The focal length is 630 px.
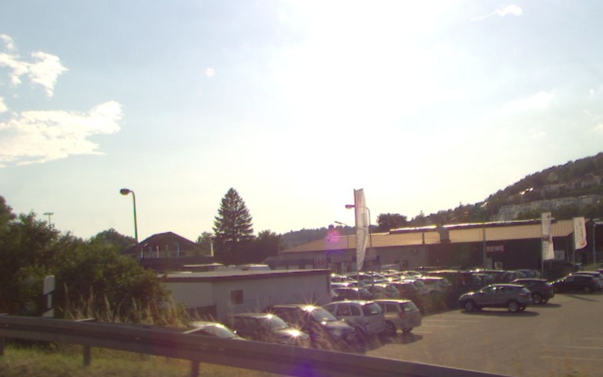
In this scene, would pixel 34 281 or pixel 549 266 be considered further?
pixel 549 266

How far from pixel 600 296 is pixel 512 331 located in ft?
82.3

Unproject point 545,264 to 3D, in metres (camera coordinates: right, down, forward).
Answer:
(23.15, 6.85, 58.41)

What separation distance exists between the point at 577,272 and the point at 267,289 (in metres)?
45.7

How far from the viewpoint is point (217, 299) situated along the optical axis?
82.8ft

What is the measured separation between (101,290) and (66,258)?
1429mm

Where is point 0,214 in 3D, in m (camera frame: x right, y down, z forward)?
(-6.98, 0.60, 14.81)

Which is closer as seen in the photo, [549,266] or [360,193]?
[360,193]

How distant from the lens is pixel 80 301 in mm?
14016

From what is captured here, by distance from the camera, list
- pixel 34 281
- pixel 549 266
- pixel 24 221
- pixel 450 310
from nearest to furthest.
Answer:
pixel 34 281 → pixel 24 221 → pixel 450 310 → pixel 549 266

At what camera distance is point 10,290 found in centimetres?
1307

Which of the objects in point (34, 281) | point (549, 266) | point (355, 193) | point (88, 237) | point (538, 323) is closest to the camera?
point (34, 281)

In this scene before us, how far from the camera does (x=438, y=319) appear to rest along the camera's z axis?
112ft

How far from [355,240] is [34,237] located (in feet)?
68.7

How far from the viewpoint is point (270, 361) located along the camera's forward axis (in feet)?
21.0

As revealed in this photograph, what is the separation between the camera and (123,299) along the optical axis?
13.4 m

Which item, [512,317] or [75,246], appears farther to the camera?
[512,317]

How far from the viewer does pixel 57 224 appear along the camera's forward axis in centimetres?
1502

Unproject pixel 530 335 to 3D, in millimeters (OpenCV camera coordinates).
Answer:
(9813, 6003, 26101)

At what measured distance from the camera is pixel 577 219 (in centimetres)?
6271

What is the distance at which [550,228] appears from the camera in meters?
55.3

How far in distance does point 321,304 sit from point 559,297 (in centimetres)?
2620

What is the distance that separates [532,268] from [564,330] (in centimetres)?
3244
